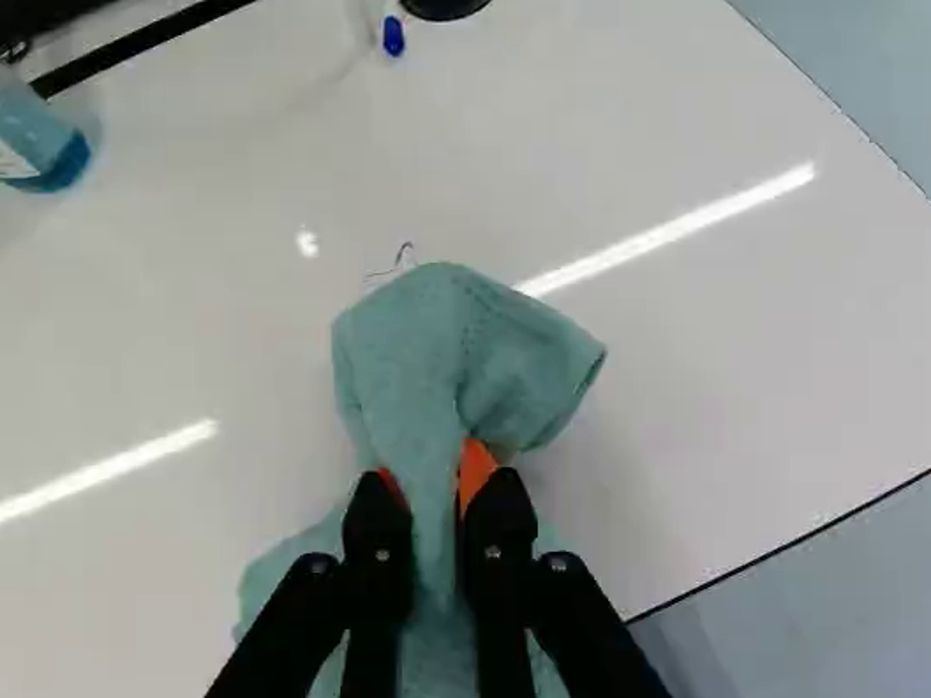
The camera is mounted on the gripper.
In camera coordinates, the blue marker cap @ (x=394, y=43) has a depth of 351 mm.
